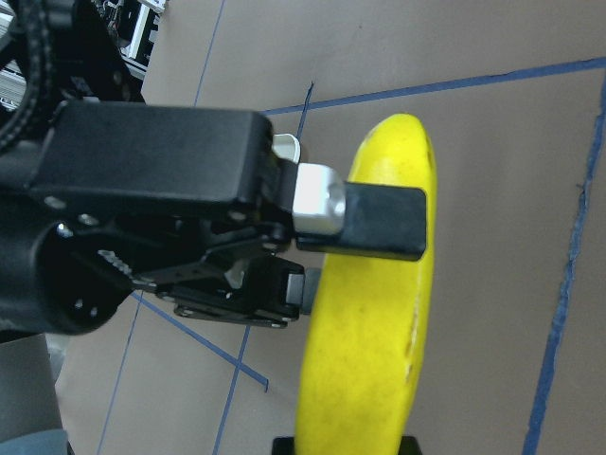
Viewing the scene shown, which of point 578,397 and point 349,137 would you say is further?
point 349,137

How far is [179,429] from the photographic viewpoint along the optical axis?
28.14 inches

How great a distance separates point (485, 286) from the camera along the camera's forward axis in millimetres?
399

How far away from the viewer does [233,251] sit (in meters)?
0.149

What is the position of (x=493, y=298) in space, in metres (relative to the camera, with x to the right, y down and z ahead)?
(0.169, 0.064, 0.391)

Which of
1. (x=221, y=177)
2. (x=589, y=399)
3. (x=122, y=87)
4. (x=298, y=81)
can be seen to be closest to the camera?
(x=221, y=177)

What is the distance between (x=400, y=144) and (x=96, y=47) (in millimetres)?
113

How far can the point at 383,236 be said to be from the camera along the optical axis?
5.05 inches

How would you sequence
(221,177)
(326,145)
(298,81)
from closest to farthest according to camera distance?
1. (221,177)
2. (326,145)
3. (298,81)

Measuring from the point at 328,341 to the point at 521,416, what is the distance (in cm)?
28.9

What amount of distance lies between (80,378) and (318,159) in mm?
891

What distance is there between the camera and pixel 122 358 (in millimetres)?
938

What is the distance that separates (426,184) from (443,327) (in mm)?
296

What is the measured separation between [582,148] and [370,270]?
312 millimetres

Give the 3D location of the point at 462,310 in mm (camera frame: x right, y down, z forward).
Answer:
(148, 79, 410)

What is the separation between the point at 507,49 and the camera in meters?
0.437

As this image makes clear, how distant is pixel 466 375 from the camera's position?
0.393m

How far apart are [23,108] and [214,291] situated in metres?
0.098

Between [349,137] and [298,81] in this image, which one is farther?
[298,81]

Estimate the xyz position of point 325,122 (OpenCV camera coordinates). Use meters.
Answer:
(0.030, -0.147, 0.622)

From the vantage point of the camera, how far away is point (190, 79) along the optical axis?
1.024 meters

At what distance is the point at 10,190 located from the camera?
14.1cm

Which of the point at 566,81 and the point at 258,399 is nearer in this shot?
the point at 566,81
